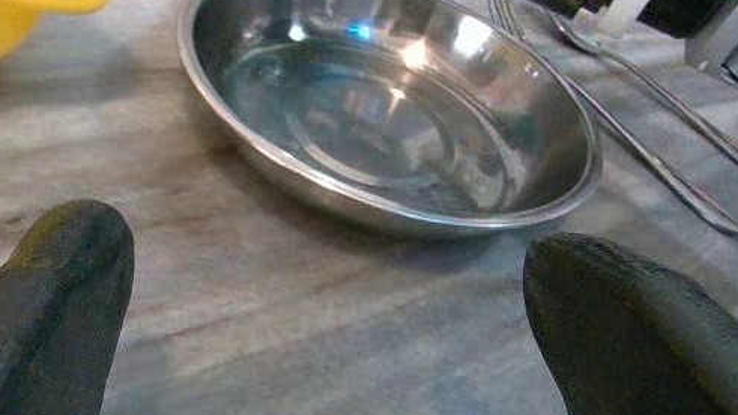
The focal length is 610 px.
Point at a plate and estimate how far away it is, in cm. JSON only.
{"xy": [391, 95], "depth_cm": 26.2}
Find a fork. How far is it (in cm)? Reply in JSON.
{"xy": [659, 164], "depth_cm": 29.0}
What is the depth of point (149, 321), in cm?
16.3
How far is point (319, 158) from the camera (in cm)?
22.3
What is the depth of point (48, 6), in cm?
17.9
